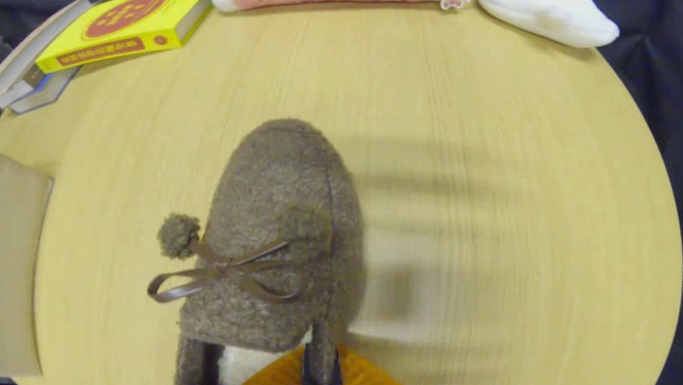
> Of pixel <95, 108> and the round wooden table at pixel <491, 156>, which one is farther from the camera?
pixel <95, 108>
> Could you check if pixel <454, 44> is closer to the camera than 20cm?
no
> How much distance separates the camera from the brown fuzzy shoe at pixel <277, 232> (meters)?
0.133m
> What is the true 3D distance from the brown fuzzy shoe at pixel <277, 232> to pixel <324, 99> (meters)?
0.151m
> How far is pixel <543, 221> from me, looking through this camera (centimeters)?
18.7cm
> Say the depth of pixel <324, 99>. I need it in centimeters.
23.7cm
